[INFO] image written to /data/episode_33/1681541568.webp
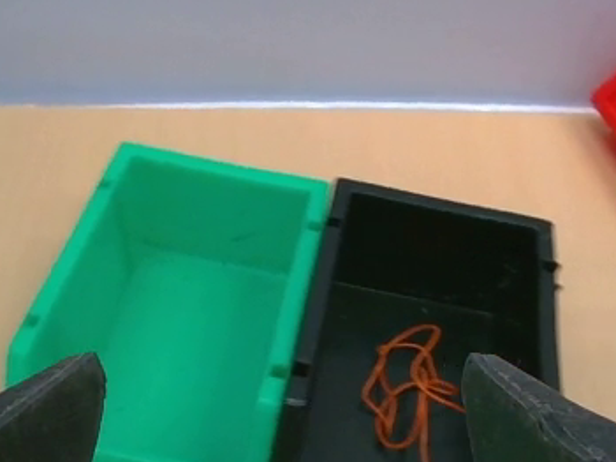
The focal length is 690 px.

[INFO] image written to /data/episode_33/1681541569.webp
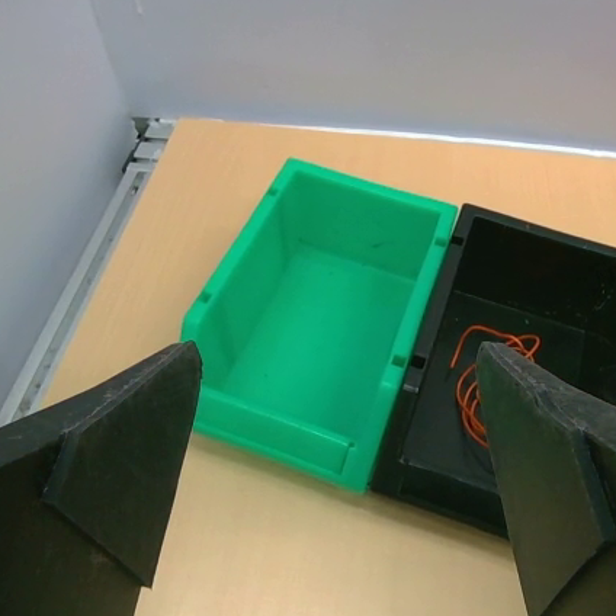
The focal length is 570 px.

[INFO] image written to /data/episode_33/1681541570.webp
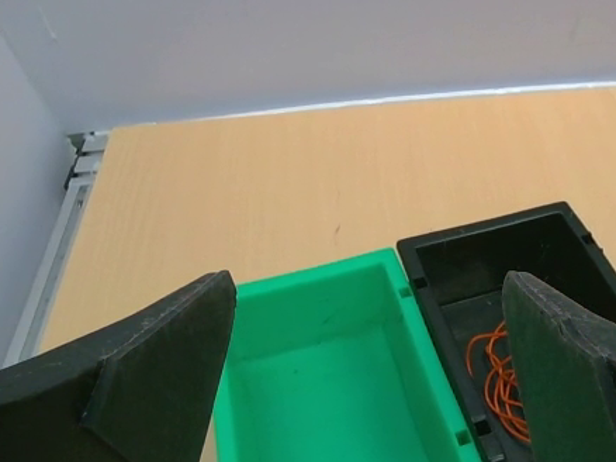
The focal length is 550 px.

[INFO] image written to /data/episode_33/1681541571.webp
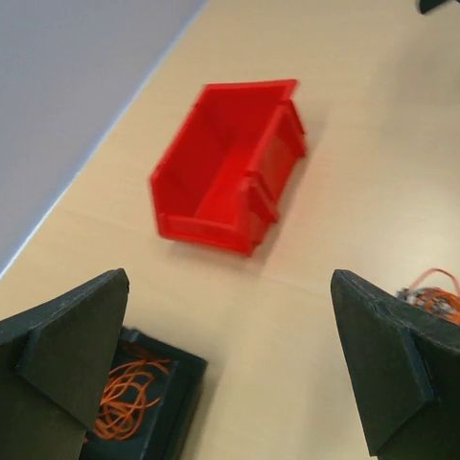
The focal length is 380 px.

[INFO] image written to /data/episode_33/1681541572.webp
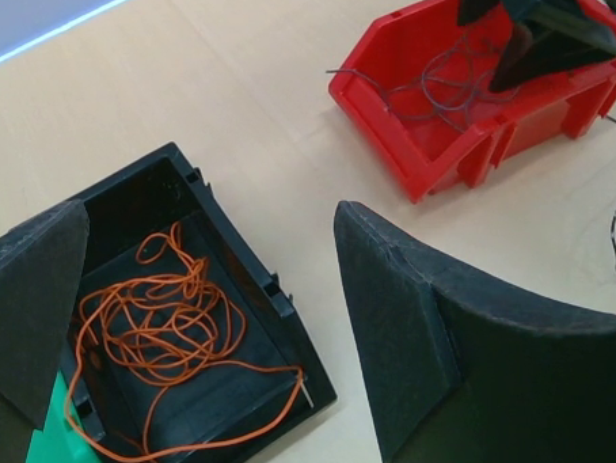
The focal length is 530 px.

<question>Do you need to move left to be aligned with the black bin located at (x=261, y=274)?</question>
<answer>no</answer>
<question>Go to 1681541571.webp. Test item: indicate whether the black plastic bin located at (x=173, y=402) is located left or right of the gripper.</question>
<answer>The answer is left.</answer>
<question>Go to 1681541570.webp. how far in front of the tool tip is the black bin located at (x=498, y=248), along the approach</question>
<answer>Around 13.2cm forward.</answer>
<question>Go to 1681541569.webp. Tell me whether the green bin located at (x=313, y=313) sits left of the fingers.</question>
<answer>yes</answer>
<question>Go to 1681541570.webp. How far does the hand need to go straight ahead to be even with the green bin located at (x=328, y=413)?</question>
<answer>I'd say 4.5cm.</answer>
